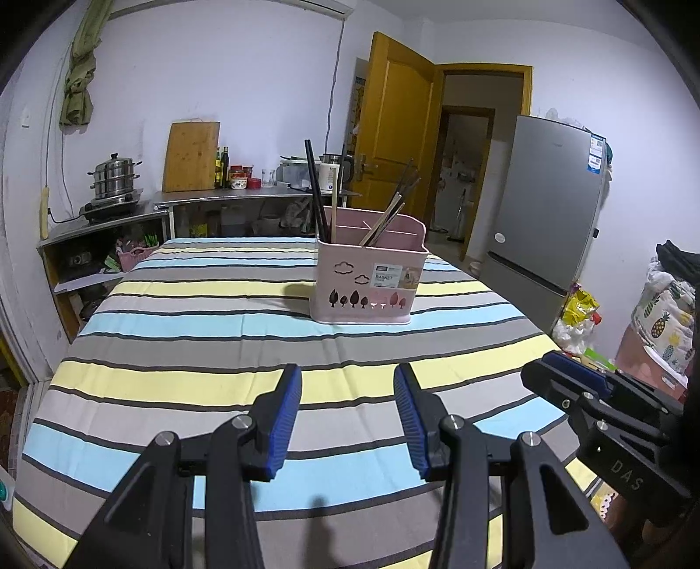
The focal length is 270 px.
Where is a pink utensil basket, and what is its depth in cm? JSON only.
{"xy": [363, 285], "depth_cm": 34.5}
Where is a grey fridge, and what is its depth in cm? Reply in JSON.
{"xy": [543, 232], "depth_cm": 97.3}
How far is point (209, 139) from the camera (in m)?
1.22
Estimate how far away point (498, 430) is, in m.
0.22
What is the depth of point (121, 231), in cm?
92.3
